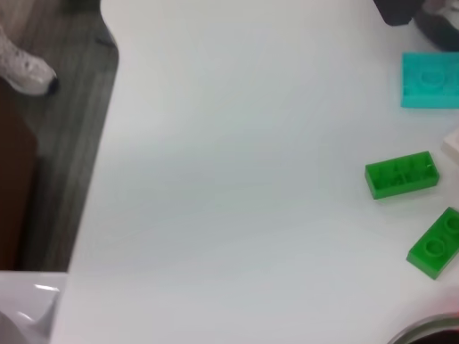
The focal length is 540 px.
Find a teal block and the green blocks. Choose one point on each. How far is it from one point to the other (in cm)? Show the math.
Teal block: pixel (434, 78), depth ~ 29.3 cm
Green blocks: pixel (402, 176), depth ~ 27.0 cm
Offset in the image plane ~ 5.8 cm
Depth offset = 29.3 - 27.0 = 2.3 cm
Total distance = sqrt(offset in the image plane**2 + depth offset**2) = sqrt(5.8**2 + 2.3**2) = 6.2 cm
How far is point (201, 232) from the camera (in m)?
0.282
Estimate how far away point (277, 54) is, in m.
0.332
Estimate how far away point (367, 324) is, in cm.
24.7
